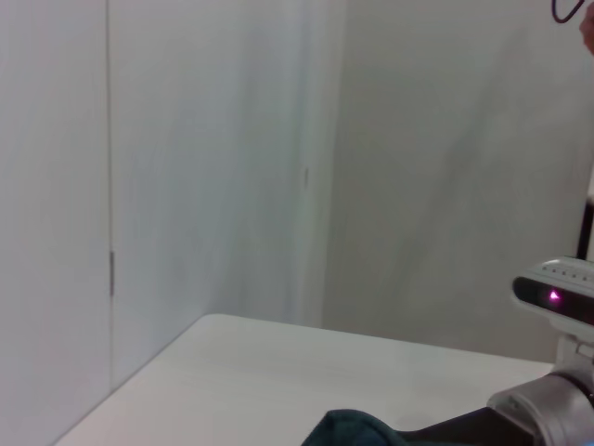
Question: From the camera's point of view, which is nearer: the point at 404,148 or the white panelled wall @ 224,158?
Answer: white panelled wall @ 224,158

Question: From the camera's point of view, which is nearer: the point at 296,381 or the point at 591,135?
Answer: point at 296,381

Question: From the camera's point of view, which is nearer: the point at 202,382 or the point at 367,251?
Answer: point at 202,382

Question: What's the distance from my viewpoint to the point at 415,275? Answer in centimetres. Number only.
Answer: 152

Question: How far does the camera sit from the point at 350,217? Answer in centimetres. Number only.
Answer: 152

